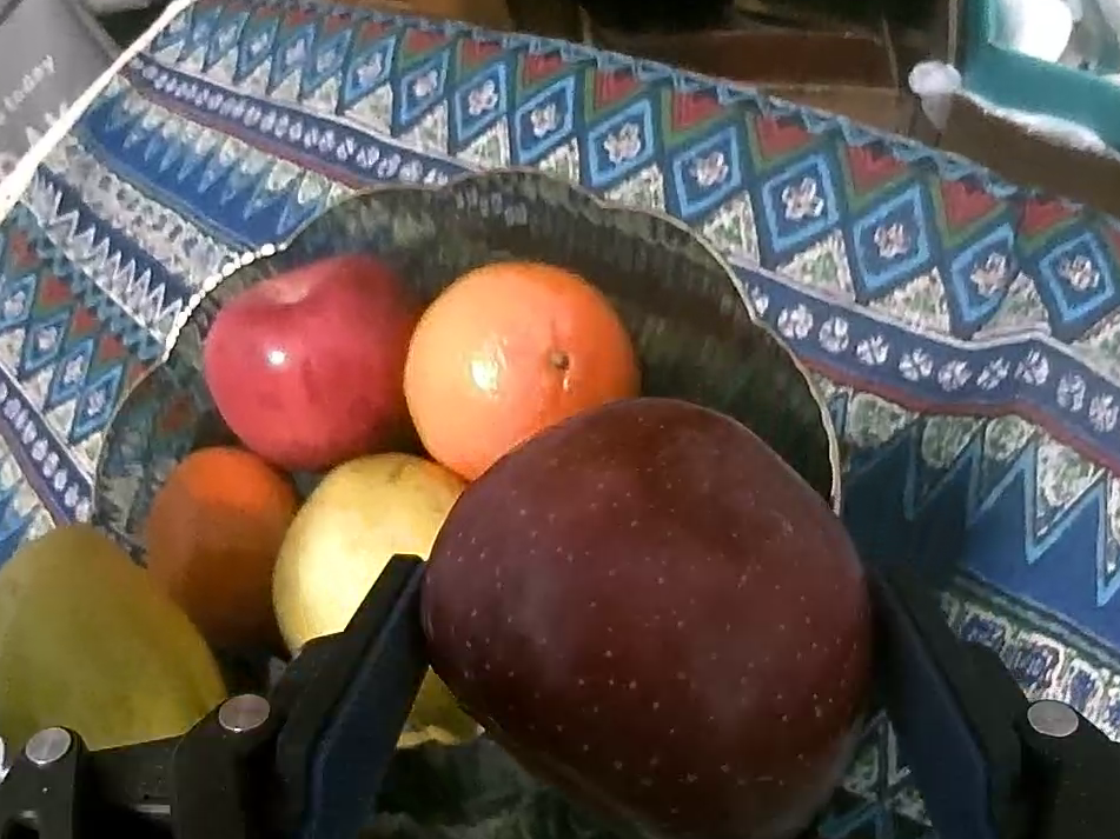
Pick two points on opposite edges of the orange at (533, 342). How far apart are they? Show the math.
True size ≈ 6.2 cm
Edges: (409, 407), (610, 303)
Size in the image = √((610 - 409)² + (407 - 303)²) = 226 px
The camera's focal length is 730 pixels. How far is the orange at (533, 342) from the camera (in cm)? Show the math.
Distance from the camera = focal length · true size / size in the image = 730 · 6.2 / 226 = 20.0 cm
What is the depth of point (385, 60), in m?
0.31
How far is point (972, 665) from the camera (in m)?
0.08
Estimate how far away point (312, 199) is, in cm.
30.0
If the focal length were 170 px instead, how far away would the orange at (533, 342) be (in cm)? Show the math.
Distance from the camera = focal length · true size / size in the image = 170 · 6.2 / 226 = 4.7 cm
